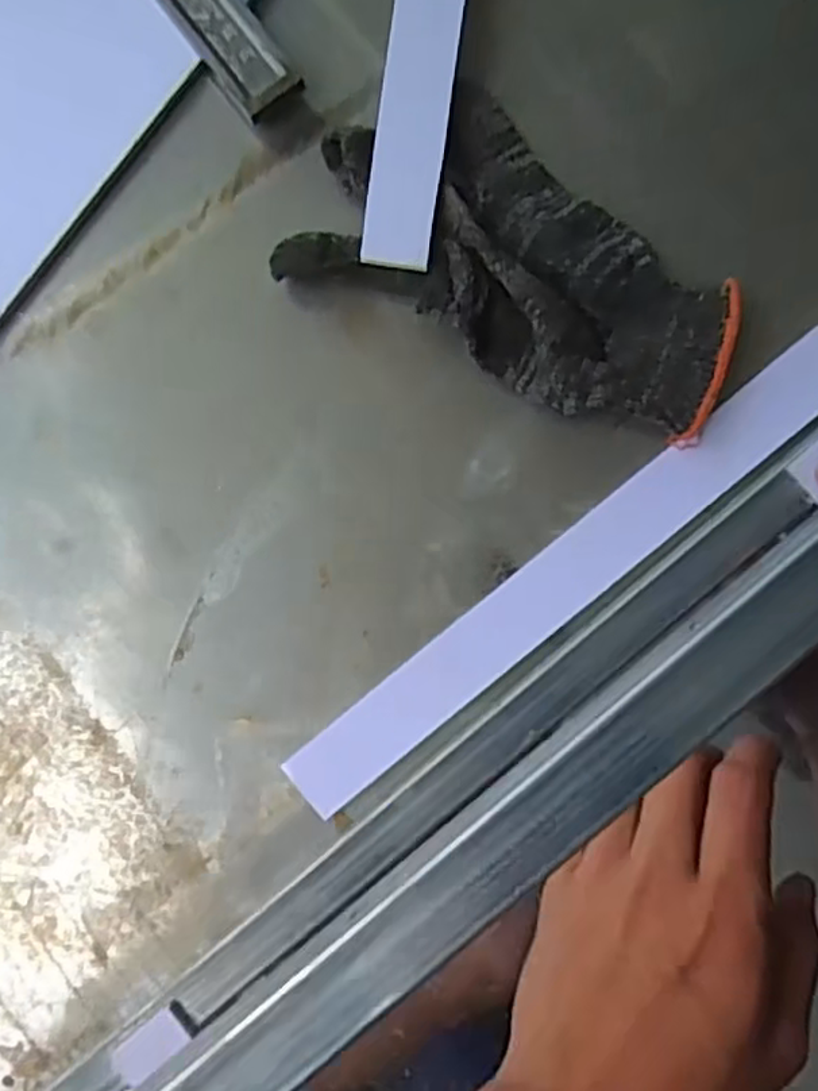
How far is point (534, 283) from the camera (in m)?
0.333
